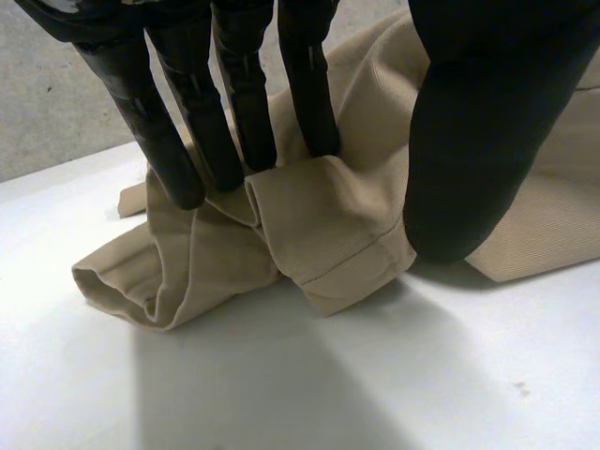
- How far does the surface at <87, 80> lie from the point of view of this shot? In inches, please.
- Maybe 20.7 in.
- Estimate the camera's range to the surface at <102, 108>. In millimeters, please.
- 545 mm from the camera.
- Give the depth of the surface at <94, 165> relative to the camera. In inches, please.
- It's about 19.8 in away.
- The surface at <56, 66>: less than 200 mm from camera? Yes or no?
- no
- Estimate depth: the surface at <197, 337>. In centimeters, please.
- About 19.6 cm from the camera.
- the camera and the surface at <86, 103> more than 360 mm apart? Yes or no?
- yes
